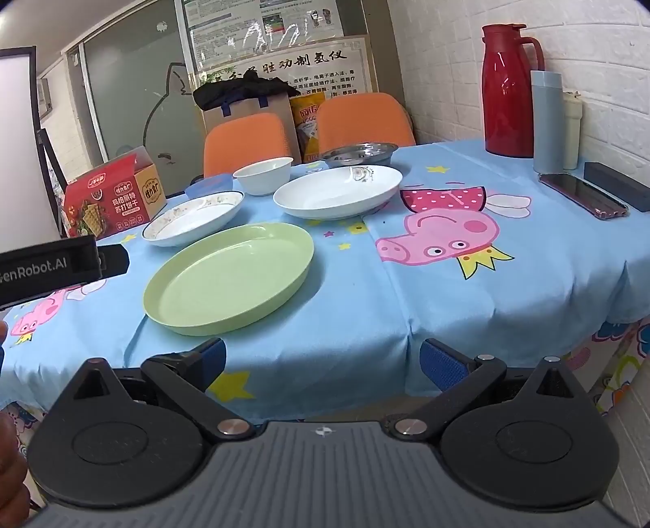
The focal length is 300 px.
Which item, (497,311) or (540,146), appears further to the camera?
(540,146)

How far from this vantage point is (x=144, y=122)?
1.372m

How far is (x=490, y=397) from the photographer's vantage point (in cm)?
7.0

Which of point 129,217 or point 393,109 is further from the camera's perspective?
point 393,109

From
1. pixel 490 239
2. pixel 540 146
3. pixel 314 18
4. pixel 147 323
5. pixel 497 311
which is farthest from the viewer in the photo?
pixel 314 18

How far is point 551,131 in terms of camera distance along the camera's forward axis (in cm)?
35.7

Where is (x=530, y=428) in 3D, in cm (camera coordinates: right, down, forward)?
(4.3, 3.4, 4.6)

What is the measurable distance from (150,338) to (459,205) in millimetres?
366

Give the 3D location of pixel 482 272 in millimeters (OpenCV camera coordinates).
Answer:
(128, 6, 227)

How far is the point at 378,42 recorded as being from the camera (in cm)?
121.7

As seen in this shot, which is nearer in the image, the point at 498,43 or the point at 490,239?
the point at 490,239

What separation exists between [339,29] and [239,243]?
1418 mm

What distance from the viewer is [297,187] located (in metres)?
0.447

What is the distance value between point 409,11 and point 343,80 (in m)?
0.520

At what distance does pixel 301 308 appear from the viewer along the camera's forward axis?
234mm

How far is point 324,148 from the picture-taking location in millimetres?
1054

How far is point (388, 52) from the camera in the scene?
4.095ft

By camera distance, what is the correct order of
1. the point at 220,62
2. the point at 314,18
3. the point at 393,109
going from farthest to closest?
the point at 220,62, the point at 314,18, the point at 393,109

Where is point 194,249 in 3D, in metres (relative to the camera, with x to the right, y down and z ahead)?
(-0.157, -0.017, 0.339)

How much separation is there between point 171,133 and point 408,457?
71.32 inches

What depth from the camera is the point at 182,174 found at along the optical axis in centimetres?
155.3

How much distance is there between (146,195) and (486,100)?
74.9 cm

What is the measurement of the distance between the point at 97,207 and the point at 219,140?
2.093 feet
